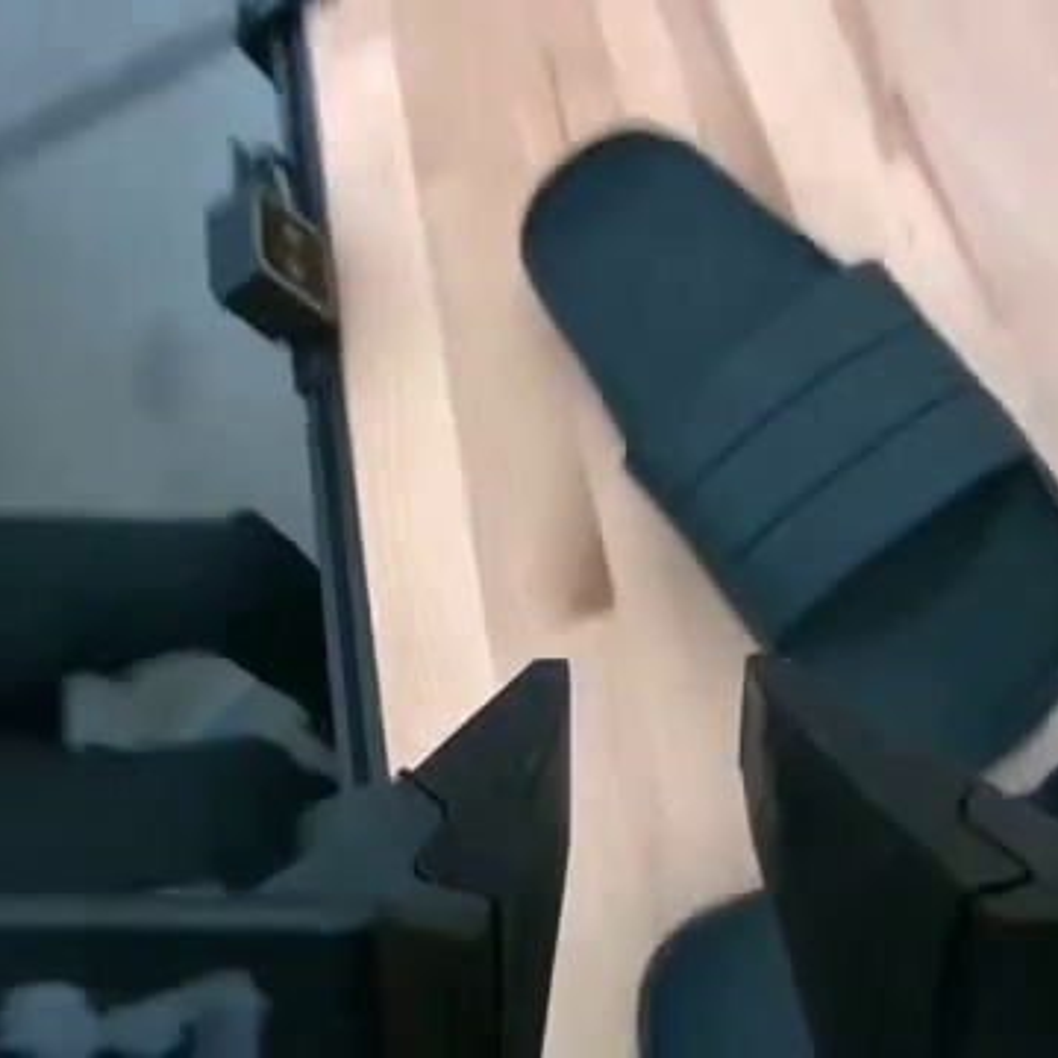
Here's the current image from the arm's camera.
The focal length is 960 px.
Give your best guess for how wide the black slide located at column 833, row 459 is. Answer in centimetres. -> It's about 8.0 cm across.
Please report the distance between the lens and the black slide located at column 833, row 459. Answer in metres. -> Looks like 0.235 m.
